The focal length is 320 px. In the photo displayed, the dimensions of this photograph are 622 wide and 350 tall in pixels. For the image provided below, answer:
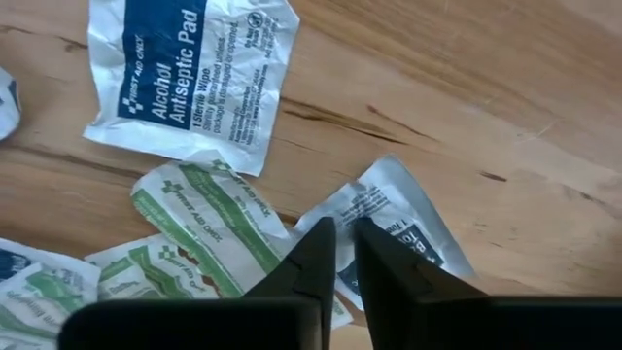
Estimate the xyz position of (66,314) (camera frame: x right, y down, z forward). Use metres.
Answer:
(-0.083, 0.046, 0.104)

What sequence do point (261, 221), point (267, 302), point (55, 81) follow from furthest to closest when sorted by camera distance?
point (261, 221) → point (55, 81) → point (267, 302)

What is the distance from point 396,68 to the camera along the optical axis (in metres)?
0.08

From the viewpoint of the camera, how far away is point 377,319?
0.08 metres

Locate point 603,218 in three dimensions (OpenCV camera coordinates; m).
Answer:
(0.099, 0.015, 0.108)

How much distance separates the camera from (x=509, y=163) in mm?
95

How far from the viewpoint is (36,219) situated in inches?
3.50

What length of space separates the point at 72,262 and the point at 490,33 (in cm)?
13.4

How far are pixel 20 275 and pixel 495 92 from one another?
0.15m

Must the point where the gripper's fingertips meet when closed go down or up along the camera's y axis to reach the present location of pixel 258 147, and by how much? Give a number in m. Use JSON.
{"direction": "up", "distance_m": 0.026}

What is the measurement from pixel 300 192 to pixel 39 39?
0.07m

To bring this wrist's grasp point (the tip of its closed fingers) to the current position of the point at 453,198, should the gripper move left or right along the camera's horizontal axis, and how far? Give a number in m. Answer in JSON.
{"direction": "right", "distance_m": 0.032}

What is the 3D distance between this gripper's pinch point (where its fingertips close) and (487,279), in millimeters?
57

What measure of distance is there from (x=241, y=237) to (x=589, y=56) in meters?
0.11

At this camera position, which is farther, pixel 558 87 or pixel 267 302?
pixel 558 87

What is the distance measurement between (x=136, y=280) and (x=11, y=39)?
0.07m

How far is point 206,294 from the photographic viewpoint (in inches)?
4.23

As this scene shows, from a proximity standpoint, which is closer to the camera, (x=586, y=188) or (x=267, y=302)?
(x=267, y=302)

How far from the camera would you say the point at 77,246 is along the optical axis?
9.4 cm

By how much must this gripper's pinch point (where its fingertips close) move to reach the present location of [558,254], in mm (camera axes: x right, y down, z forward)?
(78, 10, 5)

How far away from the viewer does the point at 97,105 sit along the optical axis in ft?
0.25

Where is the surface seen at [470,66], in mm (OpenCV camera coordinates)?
(39, -28, 80)

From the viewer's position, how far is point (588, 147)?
0.09m

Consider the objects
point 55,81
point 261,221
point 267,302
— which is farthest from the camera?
point 261,221

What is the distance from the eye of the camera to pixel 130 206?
0.295 ft
